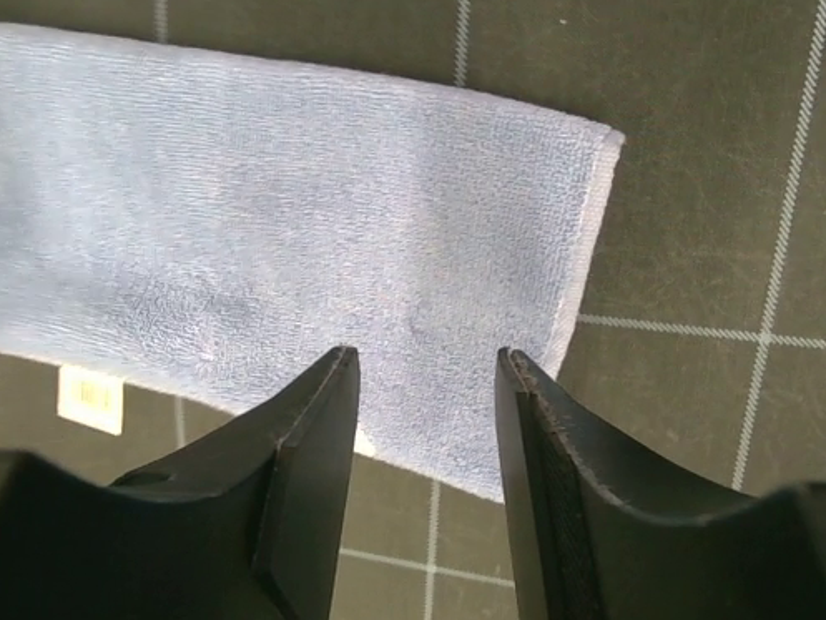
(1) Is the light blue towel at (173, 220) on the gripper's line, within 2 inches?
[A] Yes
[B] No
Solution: B
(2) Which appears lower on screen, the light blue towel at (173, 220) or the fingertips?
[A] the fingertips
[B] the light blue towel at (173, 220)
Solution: A
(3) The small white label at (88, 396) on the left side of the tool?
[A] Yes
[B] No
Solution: A
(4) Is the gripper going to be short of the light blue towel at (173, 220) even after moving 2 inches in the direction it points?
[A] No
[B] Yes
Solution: B
